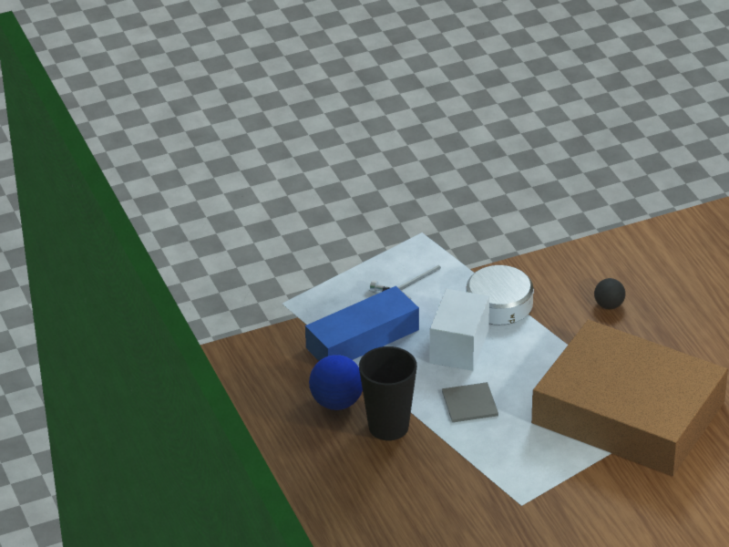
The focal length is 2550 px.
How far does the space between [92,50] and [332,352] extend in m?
1.82

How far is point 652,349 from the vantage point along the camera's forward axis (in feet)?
10.19

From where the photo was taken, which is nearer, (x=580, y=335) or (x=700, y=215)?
(x=580, y=335)

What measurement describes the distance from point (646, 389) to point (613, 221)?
1.38m

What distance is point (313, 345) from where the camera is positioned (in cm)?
318.0

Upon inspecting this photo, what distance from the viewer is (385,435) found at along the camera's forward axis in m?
3.06

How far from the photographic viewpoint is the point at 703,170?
177.71 inches

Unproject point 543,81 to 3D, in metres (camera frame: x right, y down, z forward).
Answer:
(0.332, -0.355, 4.731)

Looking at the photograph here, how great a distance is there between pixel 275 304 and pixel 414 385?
1.24 meters

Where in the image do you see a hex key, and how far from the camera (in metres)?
(418, 278), 3.297 metres

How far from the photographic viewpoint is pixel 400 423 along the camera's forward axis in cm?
305.3

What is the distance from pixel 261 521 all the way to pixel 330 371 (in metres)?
0.83

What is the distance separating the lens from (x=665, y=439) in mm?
2985

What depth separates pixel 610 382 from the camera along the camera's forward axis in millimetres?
3061

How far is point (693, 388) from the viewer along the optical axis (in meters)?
3.05

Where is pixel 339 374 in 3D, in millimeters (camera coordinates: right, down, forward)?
(-30, 121, 3071)

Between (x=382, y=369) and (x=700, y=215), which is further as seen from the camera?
(x=700, y=215)

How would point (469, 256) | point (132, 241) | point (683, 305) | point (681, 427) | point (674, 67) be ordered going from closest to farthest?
point (132, 241)
point (681, 427)
point (683, 305)
point (469, 256)
point (674, 67)

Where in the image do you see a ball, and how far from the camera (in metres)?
(335, 382), 3.069 metres
